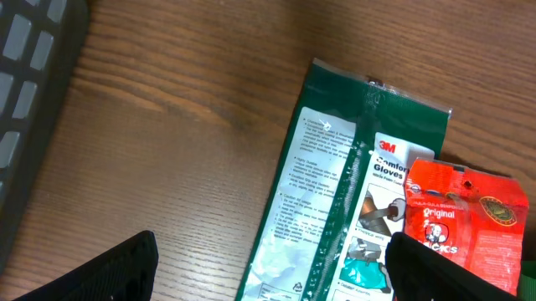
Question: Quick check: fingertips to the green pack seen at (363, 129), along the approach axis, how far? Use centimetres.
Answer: 15.8

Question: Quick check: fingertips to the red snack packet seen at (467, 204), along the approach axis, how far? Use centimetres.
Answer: 11.3

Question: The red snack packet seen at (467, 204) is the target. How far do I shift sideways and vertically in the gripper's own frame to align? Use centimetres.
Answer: right: 16.9, then down: 6.8

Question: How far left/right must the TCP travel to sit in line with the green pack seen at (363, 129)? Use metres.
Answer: right: 0.087

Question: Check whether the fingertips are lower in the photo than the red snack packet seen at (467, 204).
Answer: yes

